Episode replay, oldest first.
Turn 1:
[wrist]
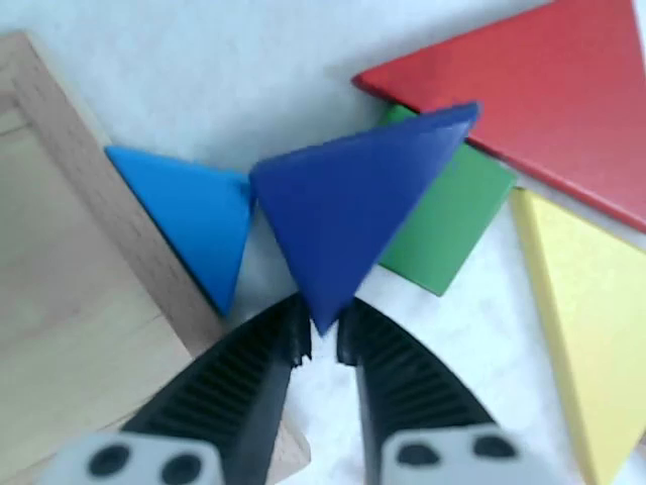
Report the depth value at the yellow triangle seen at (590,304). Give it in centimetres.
12.2 centimeters
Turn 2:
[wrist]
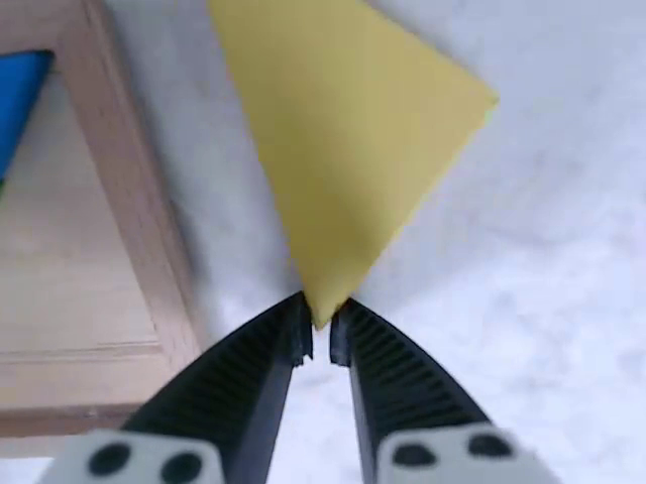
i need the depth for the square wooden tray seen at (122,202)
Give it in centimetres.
10.5 centimeters
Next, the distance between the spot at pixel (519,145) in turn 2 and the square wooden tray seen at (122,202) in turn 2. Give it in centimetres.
9.1 centimeters
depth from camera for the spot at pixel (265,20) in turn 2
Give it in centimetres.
9.1 centimeters
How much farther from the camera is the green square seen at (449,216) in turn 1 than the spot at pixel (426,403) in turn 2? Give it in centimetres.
2.4 centimeters
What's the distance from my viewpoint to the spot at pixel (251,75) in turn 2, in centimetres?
9.6 centimeters
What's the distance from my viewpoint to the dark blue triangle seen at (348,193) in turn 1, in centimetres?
9.6 centimeters
